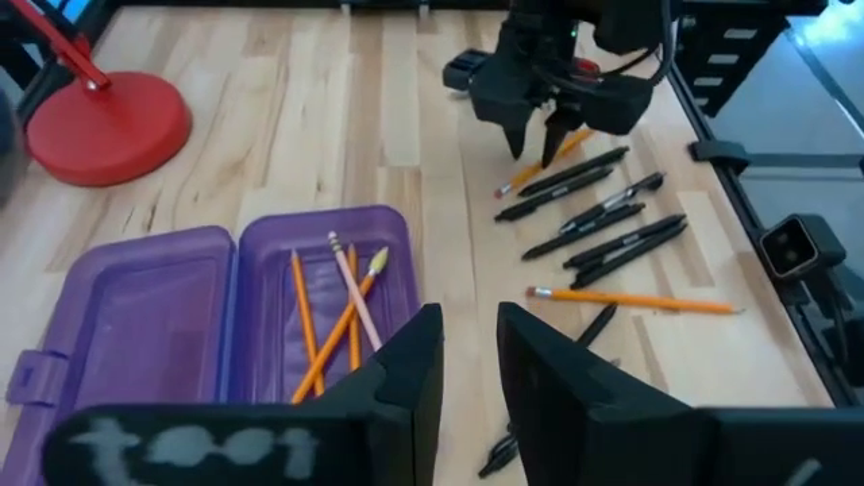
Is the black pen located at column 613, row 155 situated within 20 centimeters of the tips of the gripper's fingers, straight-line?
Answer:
no
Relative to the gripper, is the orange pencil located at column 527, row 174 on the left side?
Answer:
no
